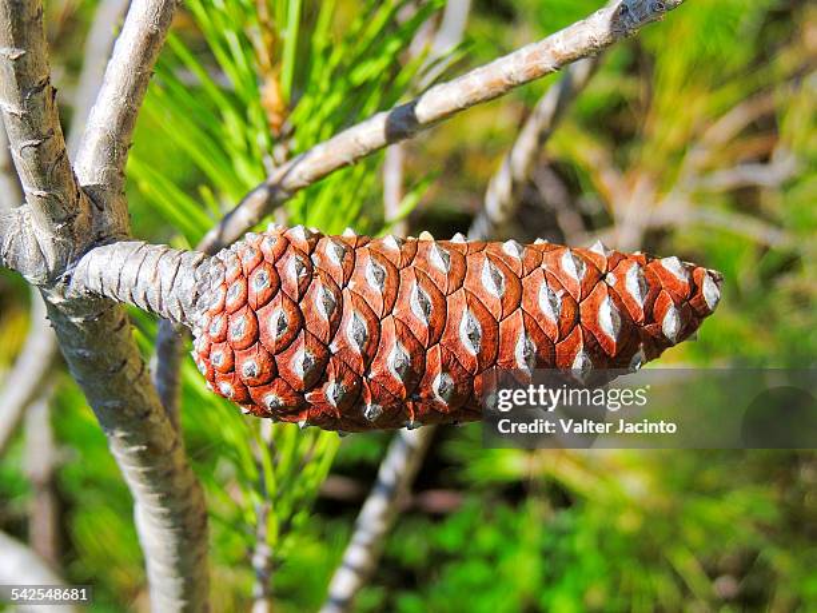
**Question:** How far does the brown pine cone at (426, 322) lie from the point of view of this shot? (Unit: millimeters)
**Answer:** Somewhere near 247 millimeters.

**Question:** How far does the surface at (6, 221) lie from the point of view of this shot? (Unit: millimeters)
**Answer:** Somewhere near 255 millimeters.

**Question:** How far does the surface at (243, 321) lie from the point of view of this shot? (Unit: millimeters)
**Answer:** Somewhere near 242 millimeters.

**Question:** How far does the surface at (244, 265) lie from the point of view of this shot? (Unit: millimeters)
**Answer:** Somewhere near 245 millimeters.

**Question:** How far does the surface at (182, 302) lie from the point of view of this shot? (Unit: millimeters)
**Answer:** Somewhere near 245 millimeters.

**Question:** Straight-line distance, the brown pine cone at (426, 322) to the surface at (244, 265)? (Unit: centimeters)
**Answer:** Roughly 3.5 centimeters.

